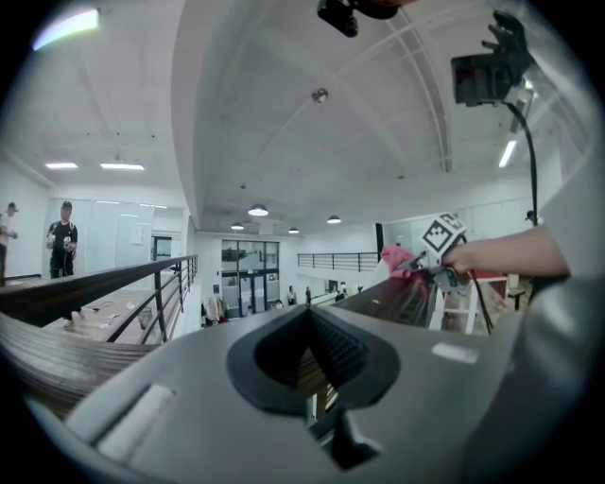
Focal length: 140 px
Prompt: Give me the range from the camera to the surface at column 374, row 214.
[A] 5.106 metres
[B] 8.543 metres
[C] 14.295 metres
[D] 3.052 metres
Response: A

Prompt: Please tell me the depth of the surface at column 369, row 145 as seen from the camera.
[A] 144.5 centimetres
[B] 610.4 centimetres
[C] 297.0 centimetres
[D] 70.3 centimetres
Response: C

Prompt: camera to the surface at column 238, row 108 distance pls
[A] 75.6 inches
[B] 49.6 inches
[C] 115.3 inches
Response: A

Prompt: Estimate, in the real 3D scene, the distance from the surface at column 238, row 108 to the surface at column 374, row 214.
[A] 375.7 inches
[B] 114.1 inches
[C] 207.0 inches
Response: C

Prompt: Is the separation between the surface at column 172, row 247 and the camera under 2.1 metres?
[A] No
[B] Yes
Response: A

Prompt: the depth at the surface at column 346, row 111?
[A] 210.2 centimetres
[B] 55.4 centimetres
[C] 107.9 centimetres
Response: A

